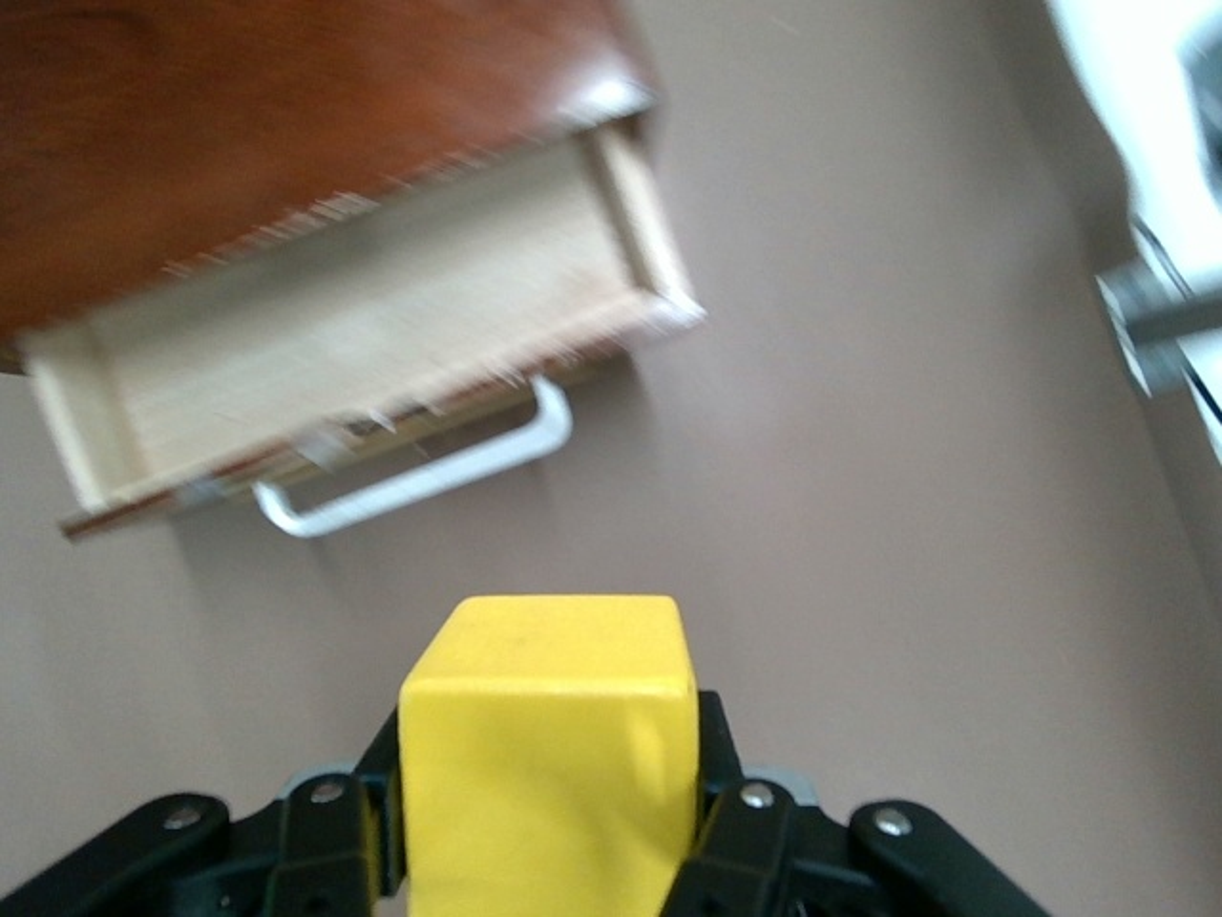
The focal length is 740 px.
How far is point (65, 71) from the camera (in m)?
0.34
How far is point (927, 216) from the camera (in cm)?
55.7
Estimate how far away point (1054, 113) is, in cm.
56.0
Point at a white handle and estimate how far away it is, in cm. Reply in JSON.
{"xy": [548, 428], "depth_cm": 40.5}
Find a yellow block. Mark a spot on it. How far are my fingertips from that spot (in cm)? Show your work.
Where the fingertips would meet: at (567, 730), depth ≈ 16.4 cm
Yellow block: at (548, 705), depth ≈ 12.2 cm
Forward = object depth - fingertip depth = 12.2 - 16.4 = -4.2 cm
Right of the fingertips ≈ 0.0 cm
Down from the fingertips ≈ -1.9 cm
Total distance = √(forward² + right² + down²) = √((-4.2)² + 0.0² + (-1.9)²) = 4.6 cm
